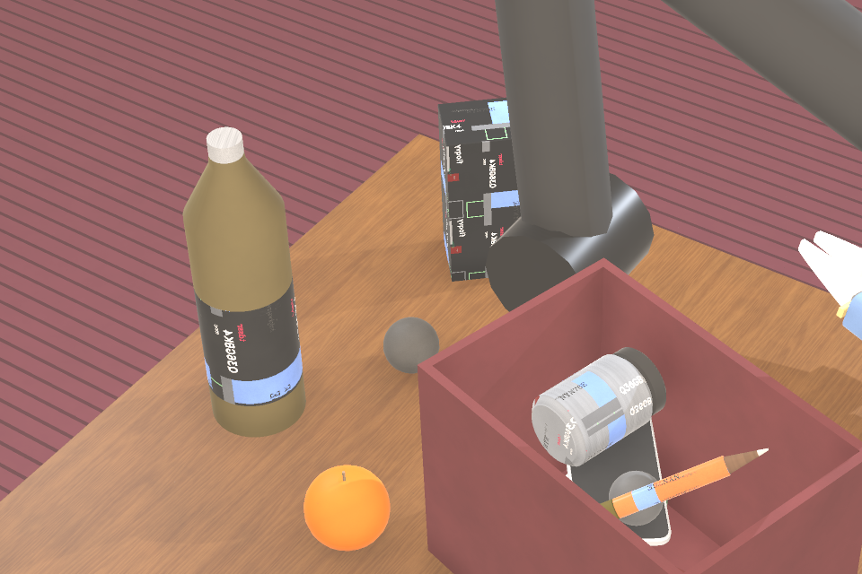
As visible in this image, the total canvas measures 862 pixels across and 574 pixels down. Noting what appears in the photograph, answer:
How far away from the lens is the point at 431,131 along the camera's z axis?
3585 millimetres

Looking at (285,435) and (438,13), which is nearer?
(285,435)

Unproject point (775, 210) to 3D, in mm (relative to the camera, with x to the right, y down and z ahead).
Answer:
(586, -131, 3378)

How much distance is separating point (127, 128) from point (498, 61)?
706 mm

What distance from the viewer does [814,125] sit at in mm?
3556

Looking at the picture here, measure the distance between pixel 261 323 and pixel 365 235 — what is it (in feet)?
1.068

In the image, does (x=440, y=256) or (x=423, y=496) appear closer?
(x=423, y=496)

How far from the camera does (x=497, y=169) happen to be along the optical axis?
1.897m

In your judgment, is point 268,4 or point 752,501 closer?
point 752,501

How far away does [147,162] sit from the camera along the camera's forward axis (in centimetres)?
354.6

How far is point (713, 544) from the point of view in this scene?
1705 mm

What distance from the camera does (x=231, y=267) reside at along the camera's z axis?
169.4 cm

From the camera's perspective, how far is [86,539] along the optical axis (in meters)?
1.741

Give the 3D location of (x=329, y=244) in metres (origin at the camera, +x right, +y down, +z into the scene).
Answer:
(-0.104, -0.044, 2.035)

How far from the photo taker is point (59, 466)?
180.9cm

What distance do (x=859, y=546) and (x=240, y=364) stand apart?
567 millimetres

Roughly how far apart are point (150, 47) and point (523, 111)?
2.269 meters
